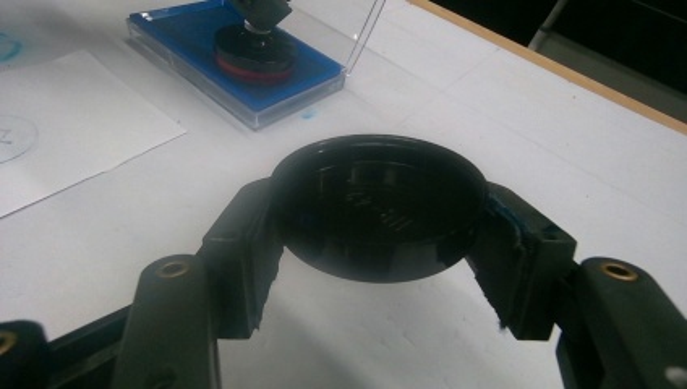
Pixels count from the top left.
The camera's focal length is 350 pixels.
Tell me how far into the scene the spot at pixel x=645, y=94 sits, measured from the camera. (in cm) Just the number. 131.9
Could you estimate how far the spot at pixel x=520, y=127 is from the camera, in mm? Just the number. 280
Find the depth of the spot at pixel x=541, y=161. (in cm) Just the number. 25.4
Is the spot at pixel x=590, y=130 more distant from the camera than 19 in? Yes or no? no
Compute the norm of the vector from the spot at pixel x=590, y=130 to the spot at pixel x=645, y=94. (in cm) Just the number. 141.8
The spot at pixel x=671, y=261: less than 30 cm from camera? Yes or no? yes
